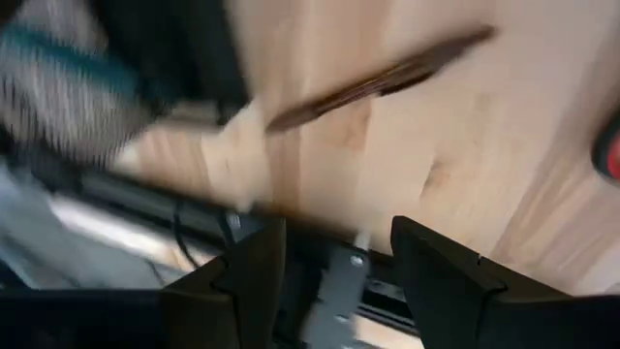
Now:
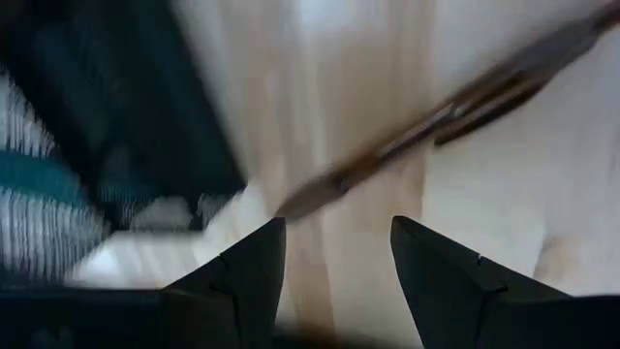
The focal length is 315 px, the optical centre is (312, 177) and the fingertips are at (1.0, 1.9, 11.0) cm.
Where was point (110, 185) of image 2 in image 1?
[159, 86]
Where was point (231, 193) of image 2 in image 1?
[240, 105]
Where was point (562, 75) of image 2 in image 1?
[446, 67]
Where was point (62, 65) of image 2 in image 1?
out of view
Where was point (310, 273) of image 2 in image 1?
[287, 167]
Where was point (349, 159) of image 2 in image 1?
[325, 93]
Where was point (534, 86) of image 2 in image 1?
[431, 70]
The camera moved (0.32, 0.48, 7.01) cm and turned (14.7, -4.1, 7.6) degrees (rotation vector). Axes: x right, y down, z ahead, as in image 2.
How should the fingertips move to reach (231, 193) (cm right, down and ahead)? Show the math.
Match in image 1: (240, 105)
Lens distortion: small
With the camera's turn undone = (240, 105) rotated by (-14.7, 4.1, -7.6) degrees = (261, 196)
Shift in x = 261 - 231 = 30 px
Pixels from centre = 261 - 312 = -51 px
Depth = (focal length * move right - pixels from centre * move ahead) / shift = (315 * 0.32 - (-51) * 7.01) / 30 = (100.8 - (-357.51)) / 30 = 458.31 / 30 = 15.3 cm
Right of the camera = (x - centre x) * depth / focal length = (231 - 312) * 15.3 / 315 = -3.9 cm
Down from the camera = (y - centre y) * depth / focal length = (193 - 177) * 15.3 / 315 = 0.8 cm
Offset = (right, down, depth) - fingertips = (-3.9, 0.8, 15.3) - (1.0, 1.9, 11.0) = (-4.9, -1.1, 4.3) cm
Between the fingers? no
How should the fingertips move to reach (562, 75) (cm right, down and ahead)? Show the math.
Match in image 1: (446, 67)
Lens distortion: small
With the camera's turn undone = (446, 67) rotated by (-14.7, 4.1, -7.6) degrees = (454, 132)
Shift in x = 454 - 562 = -108 px
Pixels from centre = 454 - 312 = 142 px
Depth = (focal length * move right - pixels from centre * move ahead) / shift = (315 * 0.32 - 142 * 7.01) / (-108) = (100.8 - 995.42) / (-108) = -894.62 / (-108) = 8.3 cm
Right of the camera = (x - centre x) * depth / focal length = (562 - 312) * 8.3 / 315 = 6.6 cm
Down from the camera = (y - centre y) * depth / focal length = (75 - 177) * 8.3 / 315 = -2.7 cm
Offset = (right, down, depth) - fingertips = (6.6, -2.7, 8.3) - (1.0, 1.9, 11.0) = (5.6, -4.6, -2.7) cm
Between the fingers? no
